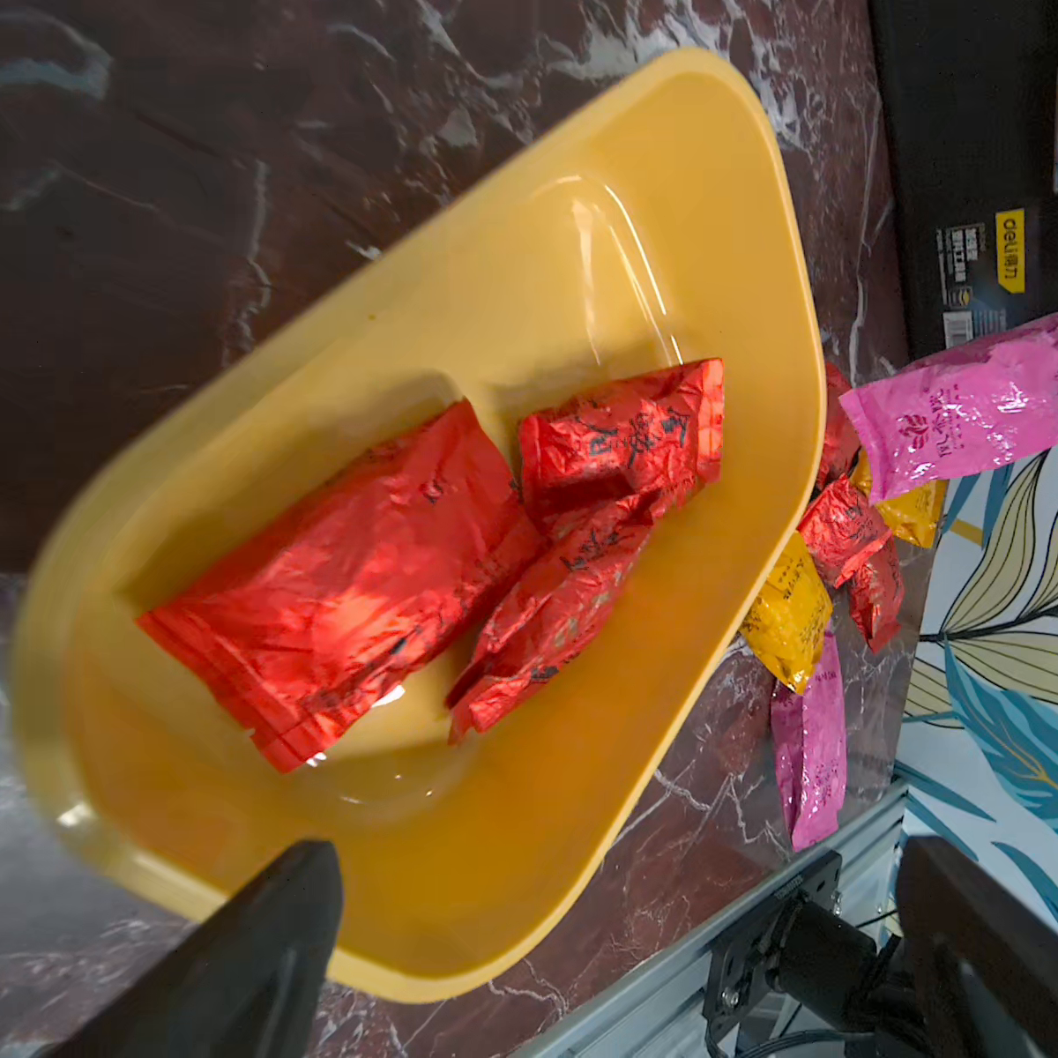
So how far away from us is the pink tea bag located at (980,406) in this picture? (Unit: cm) 27.4 cm
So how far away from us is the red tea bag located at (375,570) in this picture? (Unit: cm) 15.8 cm
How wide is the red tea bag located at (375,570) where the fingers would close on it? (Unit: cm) 5.3 cm
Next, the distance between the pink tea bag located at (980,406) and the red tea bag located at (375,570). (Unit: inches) 10.6 in
